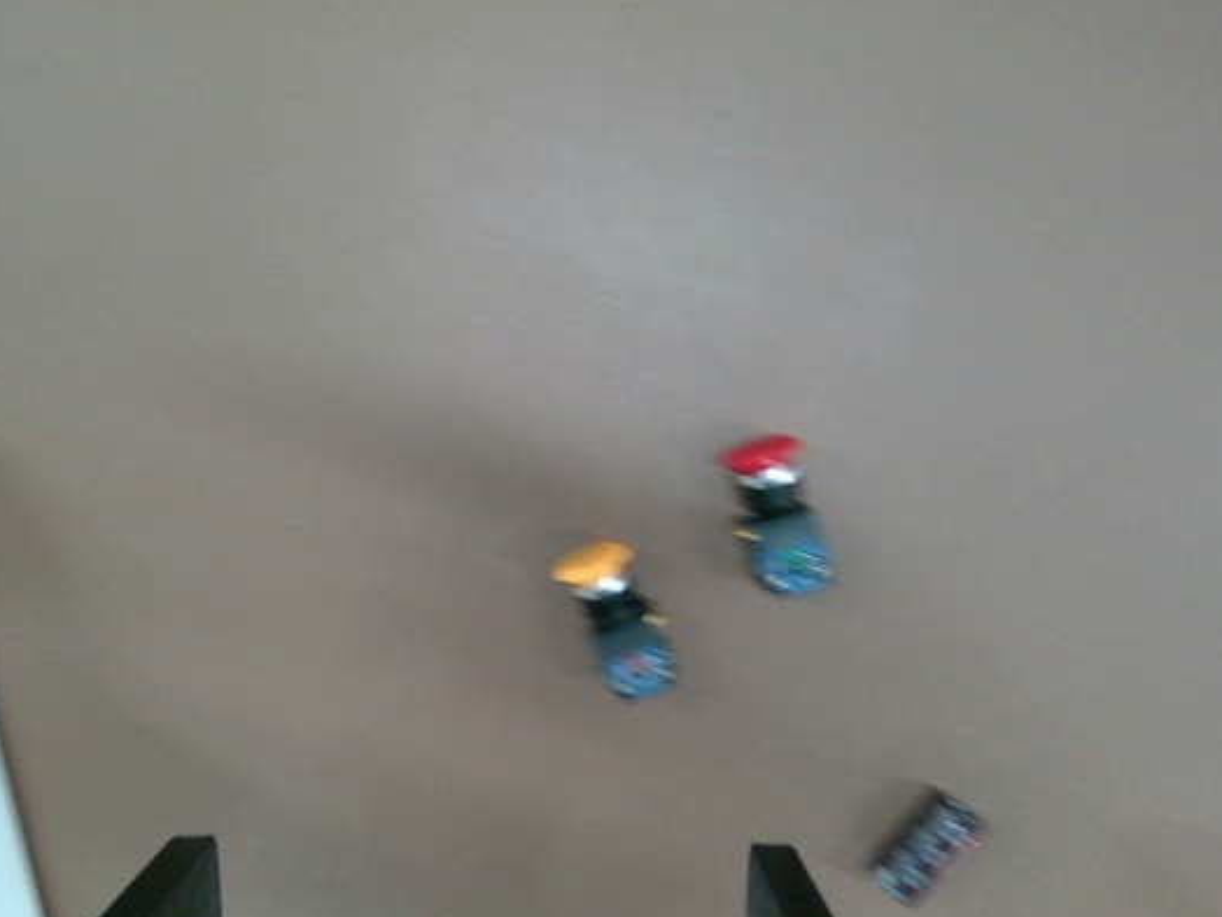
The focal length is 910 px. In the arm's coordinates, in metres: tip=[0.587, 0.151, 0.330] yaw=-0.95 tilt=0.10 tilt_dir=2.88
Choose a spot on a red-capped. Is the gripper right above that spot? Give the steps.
Red-capped: at (775, 451)
Where the gripper would land: (574, 537)
Gap right in the image: about 0.102 m
Gap up in the image: about 0.049 m
Image right, in the arm's axes = (cos(yaw), sin(yaw)) = (cos(-0.95), sin(-0.95)) = (0.582, -0.813)
Image up, in the arm's axes = (-sin(yaw), cos(yaw)) = (0.813, 0.582)
Move = gap right * image right + gap up * image up = 0.102 * (0.582, -0.813) + 0.049 * (0.813, 0.582) = (0.099, -0.054) m
New position = tip + move = (0.587, 0.151) + (0.099, -0.054) = (0.686, 0.097) m
Length of the move = sqrt(0.099^2 + (-0.054)^2) = 0.113 m
Lined up (within 0.02 m)? 0.113 >= 0.02, so no
